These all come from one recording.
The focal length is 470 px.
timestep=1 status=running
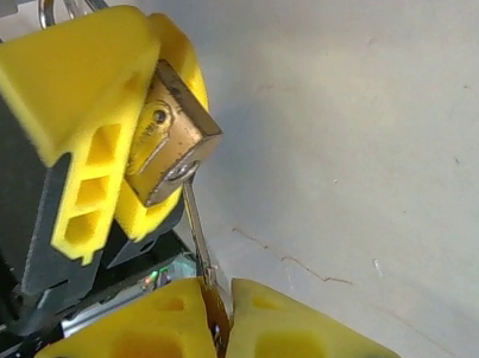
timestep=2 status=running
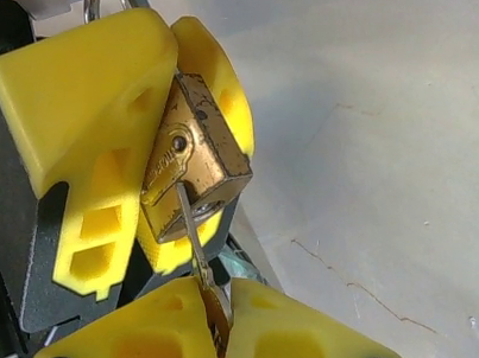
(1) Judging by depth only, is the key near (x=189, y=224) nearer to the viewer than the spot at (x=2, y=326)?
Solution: yes
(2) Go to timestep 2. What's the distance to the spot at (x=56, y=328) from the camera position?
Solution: 10.8 centimetres
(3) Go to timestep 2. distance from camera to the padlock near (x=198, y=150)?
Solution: 9.0 centimetres
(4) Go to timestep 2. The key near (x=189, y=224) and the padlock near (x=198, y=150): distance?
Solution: 1.5 centimetres
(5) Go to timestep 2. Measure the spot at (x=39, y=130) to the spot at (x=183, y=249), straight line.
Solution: 5.1 centimetres
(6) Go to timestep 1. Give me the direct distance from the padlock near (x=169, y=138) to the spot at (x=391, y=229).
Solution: 5.7 centimetres
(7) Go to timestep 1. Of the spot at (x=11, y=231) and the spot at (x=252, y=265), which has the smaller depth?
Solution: the spot at (x=11, y=231)
